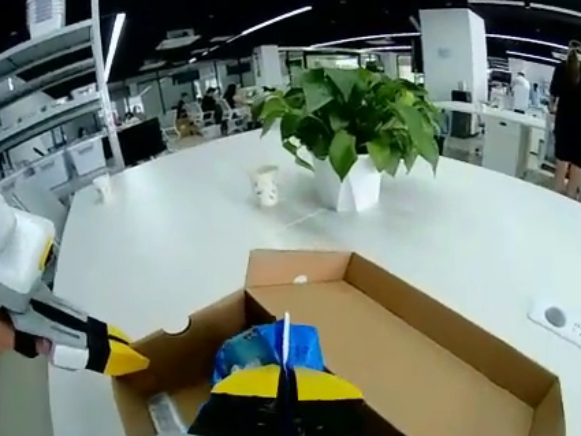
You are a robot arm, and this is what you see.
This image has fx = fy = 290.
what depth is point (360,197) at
around 591 mm
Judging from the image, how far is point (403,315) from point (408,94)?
around 393 mm
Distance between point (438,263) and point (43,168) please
around 2288 mm
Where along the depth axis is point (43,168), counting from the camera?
around 1474 mm
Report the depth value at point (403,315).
around 303 mm
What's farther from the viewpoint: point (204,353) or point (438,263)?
point (438,263)
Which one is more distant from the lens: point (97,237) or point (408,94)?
point (97,237)
